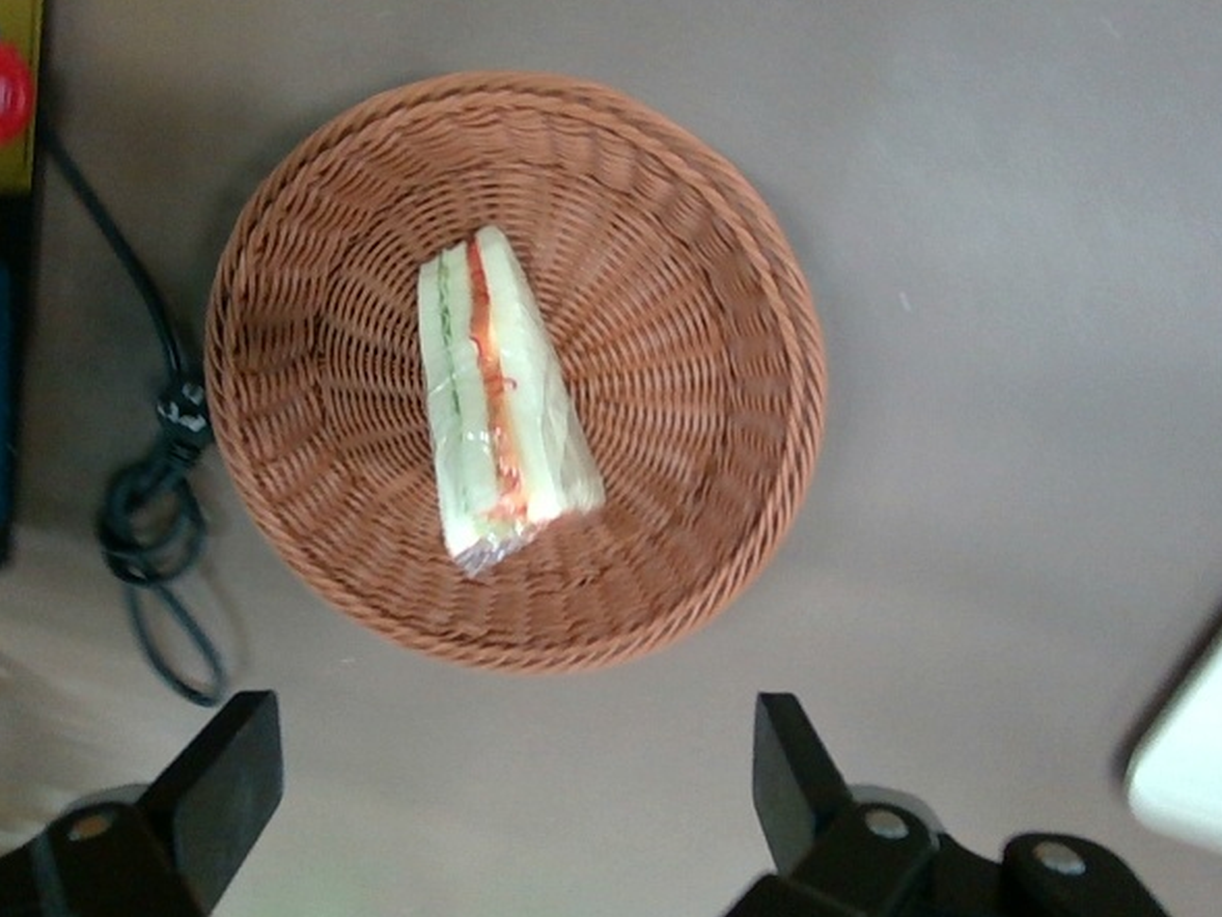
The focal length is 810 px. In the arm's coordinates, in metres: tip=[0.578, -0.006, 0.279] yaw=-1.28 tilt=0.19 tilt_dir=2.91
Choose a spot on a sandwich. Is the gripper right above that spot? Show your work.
Sandwich: pixel (498, 405)
Going straight down, the gripper lands at: (605, 384)
Gap right in the image ≈ -0.040 m
Gap up in the image ≈ 0.011 m, ignoring height (the point only appears below the landing spot because of the viewpoint)
Image right, in the arm's axes = (cos(yaw), sin(yaw)) = (cos(-1.28), sin(-1.28)) = (0.287, -0.958)
Image up, in the arm's axes = (-sin(yaw), cos(yaw)) = (0.958, 0.287)
Move = gap right * image right + gap up * image up = -0.040 * (0.287, -0.958) + 0.011 * (0.958, 0.287) = (-0.001, 0.041) m
Goal = tip + move = (0.578, -0.006) + (-0.001, 0.041) = (0.577, 0.035) m
Distance to move = sqrt((-0.001)^2 + 0.041^2) = 0.041 m
Lined up (within 0.02 m)? 0.041 >= 0.02, so no
